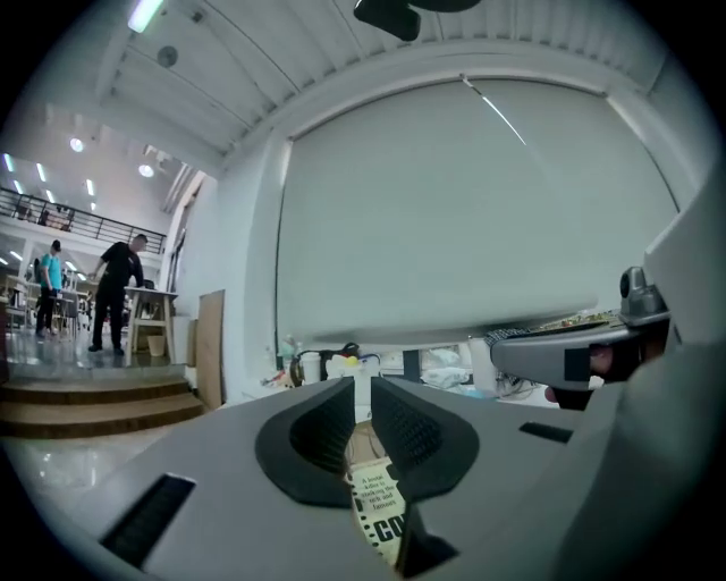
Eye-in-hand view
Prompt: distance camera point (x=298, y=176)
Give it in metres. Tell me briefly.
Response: Close to 1.238m.

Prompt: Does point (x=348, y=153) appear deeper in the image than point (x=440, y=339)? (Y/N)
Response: Y

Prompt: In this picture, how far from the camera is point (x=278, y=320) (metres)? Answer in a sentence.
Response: Its depth is about 1.118m.

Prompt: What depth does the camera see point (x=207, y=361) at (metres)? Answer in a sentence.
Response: It's 1.140m away.

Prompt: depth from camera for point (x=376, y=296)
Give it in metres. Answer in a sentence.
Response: The depth is 0.834m.

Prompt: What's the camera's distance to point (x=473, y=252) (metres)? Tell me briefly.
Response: Maybe 0.664m.

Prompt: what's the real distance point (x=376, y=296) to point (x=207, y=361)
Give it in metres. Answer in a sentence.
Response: The distance is about 1.576m.

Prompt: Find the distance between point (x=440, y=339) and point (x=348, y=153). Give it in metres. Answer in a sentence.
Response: The distance is about 1.339m.

